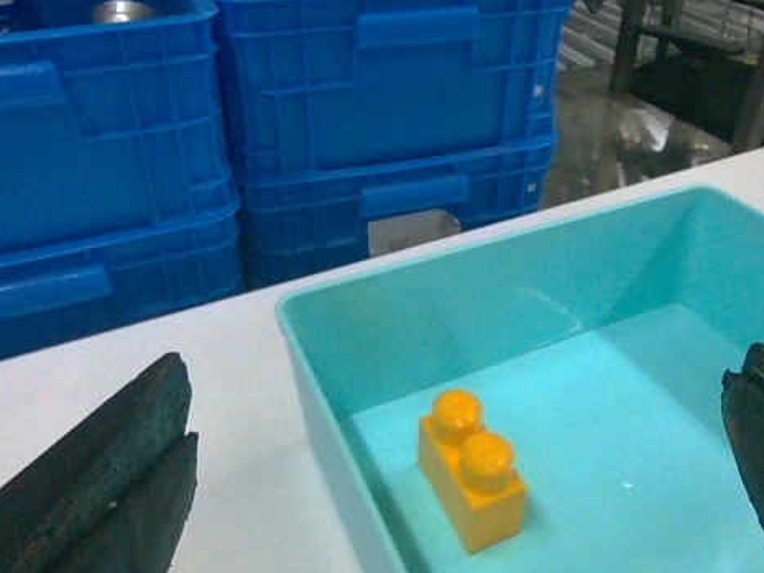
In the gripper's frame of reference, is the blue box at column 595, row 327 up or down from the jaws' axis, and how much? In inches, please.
down: 9.6
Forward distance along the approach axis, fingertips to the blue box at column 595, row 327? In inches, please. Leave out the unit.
11.5
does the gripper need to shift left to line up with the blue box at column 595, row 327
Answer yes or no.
no
